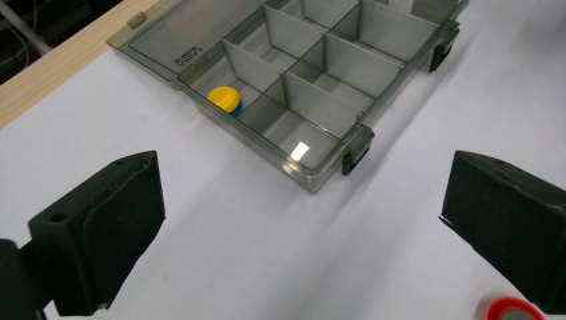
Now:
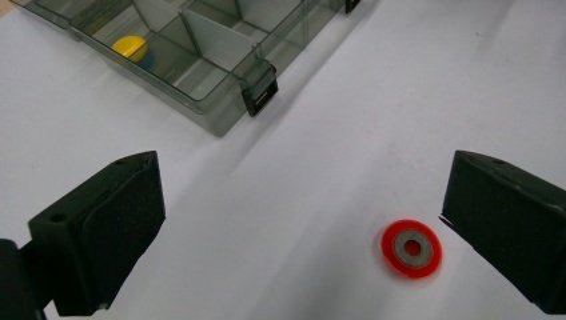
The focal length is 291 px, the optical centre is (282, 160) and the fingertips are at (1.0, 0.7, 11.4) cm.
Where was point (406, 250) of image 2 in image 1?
out of view
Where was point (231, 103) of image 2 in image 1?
[331, 165]
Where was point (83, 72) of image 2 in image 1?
[176, 116]
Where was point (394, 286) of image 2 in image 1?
out of view
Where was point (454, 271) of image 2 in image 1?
out of view
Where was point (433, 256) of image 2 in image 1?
out of view
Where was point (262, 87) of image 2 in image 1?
[361, 151]
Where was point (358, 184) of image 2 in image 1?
[453, 252]
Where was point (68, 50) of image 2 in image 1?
[162, 93]
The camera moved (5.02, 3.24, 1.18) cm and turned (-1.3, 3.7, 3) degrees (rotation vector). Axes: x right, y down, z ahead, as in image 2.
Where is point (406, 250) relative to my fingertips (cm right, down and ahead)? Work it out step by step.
In image 1: out of view, so can't triangulate
Estimated depth ≈ 14.4 cm
Right of the camera = (x - centre x) * depth / focal length = (406 - 282) * 14.4 / 291 = 6.1 cm
Down from the camera = (y - centre y) * depth / focal length = (250 - 160) * 14.4 / 291 = 4.5 cm
From the fingertips = (right, down, depth) - fingertips = (6.1, 4.5, 14.4) - (1.0, 0.7, 11.4) = (5.1, 3.8, 3.0) cm
Would closing now pinch that exact spot? no
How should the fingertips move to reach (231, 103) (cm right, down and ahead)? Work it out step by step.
In image 1: (331, 165)
Lens distortion: small
With the camera's turn undone = (331, 165) rotated by (1.3, -3.7, -3) degrees = (312, 156)
Disparity in x = 312 - 231 = 81 px
Pixels from centre = 312 - 282 = 30 px
Depth = (focal length * move right - pixels from centre * move ahead) / disparity = (291 * 5.02 - 30 * 1.18) / 81 = (1460.82 - 35.4) / 81 = 1425.42 / 81 = 17.6 cm
Right of the camera = (x - centre x) * depth / focal length = (231 - 282) * 17.6 / 291 = -3.1 cm
Down from the camera = (y - centre y) * depth / focal length = (103 - 160) * 17.6 / 291 = -3.4 cm
From the fingertips = (right, down, depth) - fingertips = (-3.1, -3.4, 17.6) - (1.0, 0.7, 11.4) = (-4.1, -4.1, 6.2) cm
Would closing now pinch that exact spot? no
